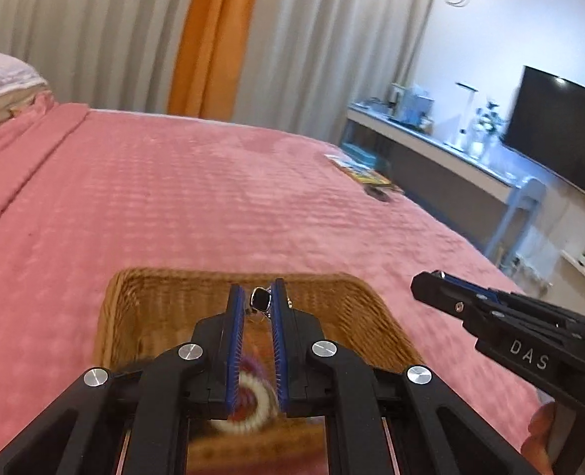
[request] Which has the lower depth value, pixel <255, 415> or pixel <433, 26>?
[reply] Pixel <255, 415>
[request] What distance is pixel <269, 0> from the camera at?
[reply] 1.53 m
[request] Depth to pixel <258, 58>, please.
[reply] 1.72 m
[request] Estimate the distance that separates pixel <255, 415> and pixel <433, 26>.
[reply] 2.75 m
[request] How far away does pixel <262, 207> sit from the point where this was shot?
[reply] 0.62 m
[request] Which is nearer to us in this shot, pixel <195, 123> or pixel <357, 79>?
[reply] Pixel <195, 123>
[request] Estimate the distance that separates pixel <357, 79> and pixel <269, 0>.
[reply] 0.86 m
